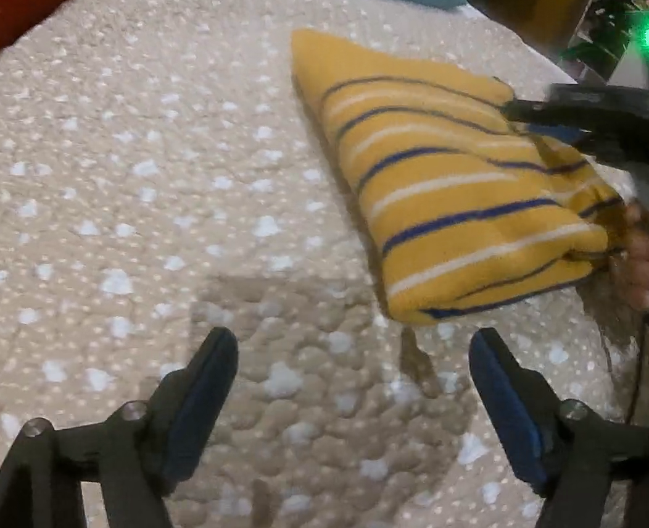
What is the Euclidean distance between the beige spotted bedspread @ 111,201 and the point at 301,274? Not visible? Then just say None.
13.5 cm
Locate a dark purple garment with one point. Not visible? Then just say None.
None
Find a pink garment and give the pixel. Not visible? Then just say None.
None
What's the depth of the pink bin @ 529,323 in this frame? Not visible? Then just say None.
None
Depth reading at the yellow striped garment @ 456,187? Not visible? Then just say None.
19.7 cm
